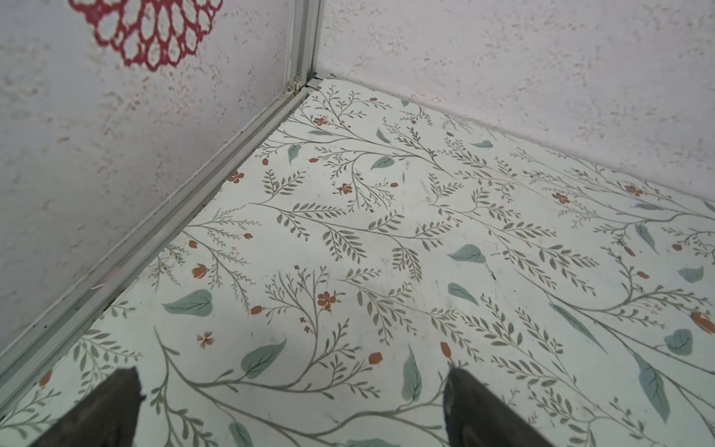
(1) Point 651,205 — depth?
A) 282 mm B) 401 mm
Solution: B
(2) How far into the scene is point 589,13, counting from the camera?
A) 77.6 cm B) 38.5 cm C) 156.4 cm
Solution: B
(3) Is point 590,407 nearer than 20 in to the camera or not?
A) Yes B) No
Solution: A
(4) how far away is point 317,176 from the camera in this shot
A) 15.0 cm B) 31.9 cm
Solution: B
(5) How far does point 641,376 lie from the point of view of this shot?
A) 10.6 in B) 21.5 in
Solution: A
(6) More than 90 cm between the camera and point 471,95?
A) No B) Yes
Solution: A
